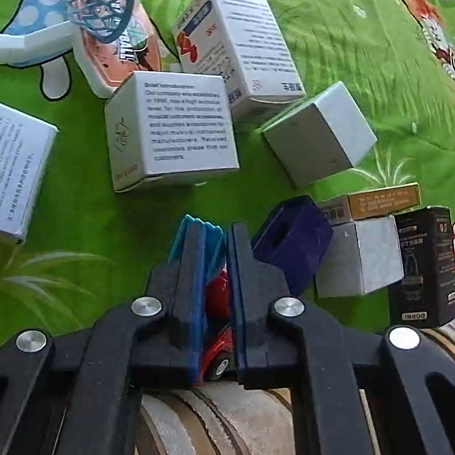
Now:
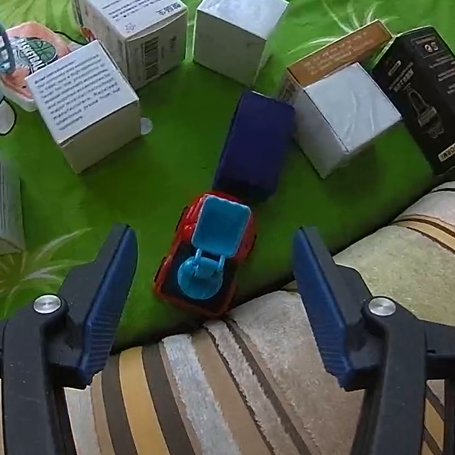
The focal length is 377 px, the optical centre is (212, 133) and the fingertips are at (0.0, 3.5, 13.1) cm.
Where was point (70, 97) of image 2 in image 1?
[177, 127]
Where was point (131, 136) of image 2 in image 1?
[185, 183]
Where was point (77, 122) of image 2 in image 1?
[174, 160]
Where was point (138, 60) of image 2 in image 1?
[238, 115]
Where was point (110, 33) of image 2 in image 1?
[231, 75]
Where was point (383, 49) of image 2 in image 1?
[408, 209]
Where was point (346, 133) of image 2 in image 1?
[368, 277]
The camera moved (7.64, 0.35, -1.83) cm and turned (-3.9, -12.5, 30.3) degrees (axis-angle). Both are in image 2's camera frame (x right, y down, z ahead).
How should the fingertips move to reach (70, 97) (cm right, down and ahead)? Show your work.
In image 1: (177, 127)
Lens distortion: small
Corrected for the turn = (177, 127) rotated by (3.9, 12.5, -30.3) degrees = (251, 100)
Parallax in x = 251 − 70 = 181 px
Pixels from centre = 251 − 212 = 39 px
Depth = (focal length × move right − pixels from centre × move ahead) / parallax = (377 × 7.64 − 39 × (-1.83)) / 181 = (2880.28 − (-71.37)) / 181 = 2951.65 / 181 = 16.3 cm
Right of the camera ≈ -6.5 cm
Down from the camera ≈ -1.7 cm
Offset = (right, down, depth) − fingertips = (-6.5, -1.7, 16.3) − (0.0, 3.5, 13.1) = (-6.5, -5.2, 3.2) cm
Between the fingers? no
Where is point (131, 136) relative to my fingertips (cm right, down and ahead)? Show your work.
In image 1: (185, 183)
Lens distortion: small
Corrected for the turn = (185, 183) rotated by (3.9, 12.5, -30.3) degrees = (286, 144)
Parallax in x = 286 − 131 = 155 px
Pixels from centre = 286 − 212 = 74 px
Depth = (focal length × move right − pixels from centre × move ahead) / parallax = (377 × 7.64 − 74 × (-1.83)) / 155 = (2880.28 − (-135.42)) / 155 = 3015.7 / 155 = 19.5 cm
Right of the camera = (x − centre x) × depth / focal length = (131 − 212) × 19.5 / 377 = -4.2 cm
Down from the camera = (y − centre y) × depth / focal length = (136 − 133) × 19.5 / 377 = 0.2 cm
Offset = (right, down, depth) − fingertips = (-4.2, 0.2, 19.5) − (0.0, 3.5, 13.1) = (-4.2, -3.3, 6.4) cm
Between the fingers? no
